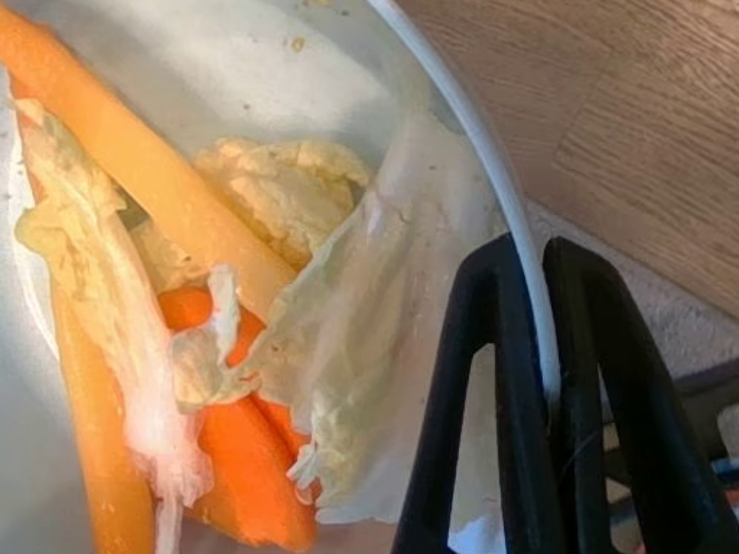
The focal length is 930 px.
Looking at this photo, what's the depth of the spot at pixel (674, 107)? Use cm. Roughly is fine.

74

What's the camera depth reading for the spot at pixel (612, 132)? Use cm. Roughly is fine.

76

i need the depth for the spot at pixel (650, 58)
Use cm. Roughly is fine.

74

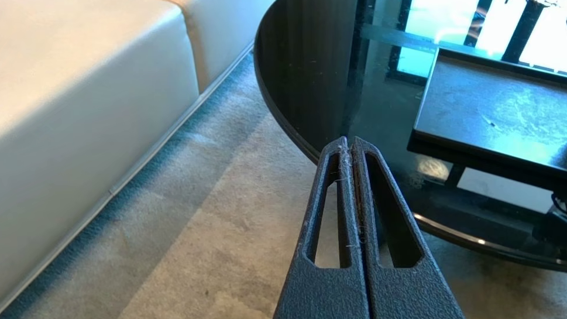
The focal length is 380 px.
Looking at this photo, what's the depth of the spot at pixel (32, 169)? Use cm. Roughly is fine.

66

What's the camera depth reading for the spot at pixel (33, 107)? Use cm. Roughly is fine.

64

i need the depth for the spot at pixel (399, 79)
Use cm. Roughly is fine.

64

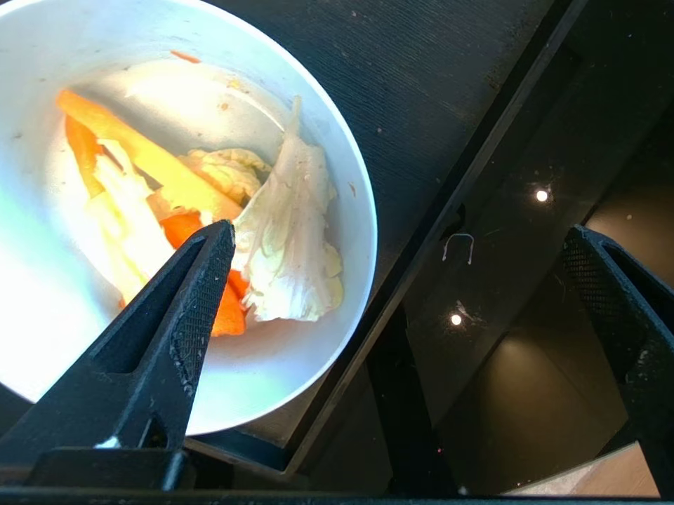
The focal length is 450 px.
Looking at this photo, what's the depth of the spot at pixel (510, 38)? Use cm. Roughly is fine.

15

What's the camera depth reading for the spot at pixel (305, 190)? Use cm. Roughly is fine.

14

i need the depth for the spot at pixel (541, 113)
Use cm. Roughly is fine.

17

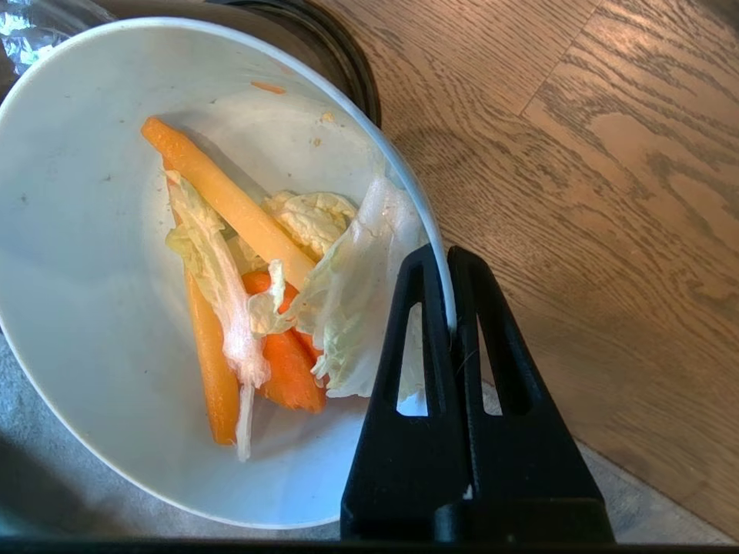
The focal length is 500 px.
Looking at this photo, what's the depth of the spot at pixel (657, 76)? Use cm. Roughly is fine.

43

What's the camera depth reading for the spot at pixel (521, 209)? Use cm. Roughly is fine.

50

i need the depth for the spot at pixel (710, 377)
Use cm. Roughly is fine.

53

